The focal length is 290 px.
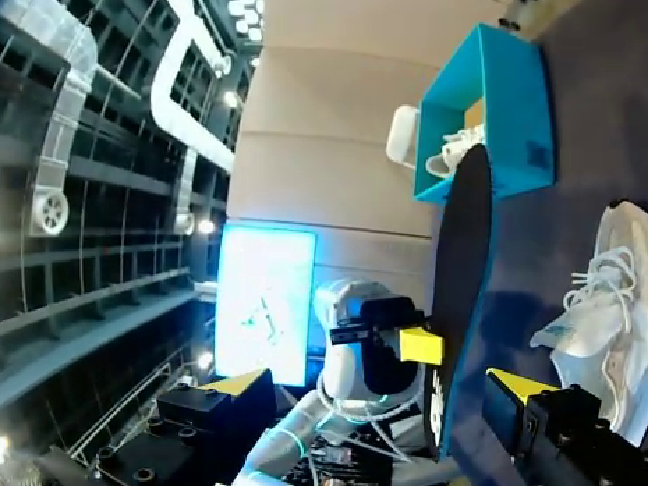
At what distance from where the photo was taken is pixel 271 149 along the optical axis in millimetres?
2060

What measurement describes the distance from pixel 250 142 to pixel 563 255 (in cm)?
210.1

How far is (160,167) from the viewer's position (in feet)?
17.091

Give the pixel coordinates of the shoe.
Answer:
(633, 302)

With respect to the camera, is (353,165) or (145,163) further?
(145,163)

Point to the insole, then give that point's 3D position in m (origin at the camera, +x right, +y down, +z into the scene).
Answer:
(459,259), at (0.093, 0.011, 0.188)

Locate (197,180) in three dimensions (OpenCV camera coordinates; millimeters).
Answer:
(-2927, -1440, 6169)

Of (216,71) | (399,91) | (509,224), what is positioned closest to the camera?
(509,224)

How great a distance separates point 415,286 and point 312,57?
1.996m

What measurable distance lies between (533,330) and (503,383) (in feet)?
1.364

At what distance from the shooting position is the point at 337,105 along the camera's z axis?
80.44 inches

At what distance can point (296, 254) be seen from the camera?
6.329ft

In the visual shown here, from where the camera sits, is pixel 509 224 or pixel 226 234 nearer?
pixel 509 224

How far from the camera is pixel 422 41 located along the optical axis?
1.825 meters

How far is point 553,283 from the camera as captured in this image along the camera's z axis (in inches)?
13.50

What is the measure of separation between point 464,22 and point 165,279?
22.201 feet

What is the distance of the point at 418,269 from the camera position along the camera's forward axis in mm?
2083

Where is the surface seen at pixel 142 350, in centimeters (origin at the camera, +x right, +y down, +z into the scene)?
(-402.2, 212.9, 515.0)

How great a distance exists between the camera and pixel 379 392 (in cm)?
29.2
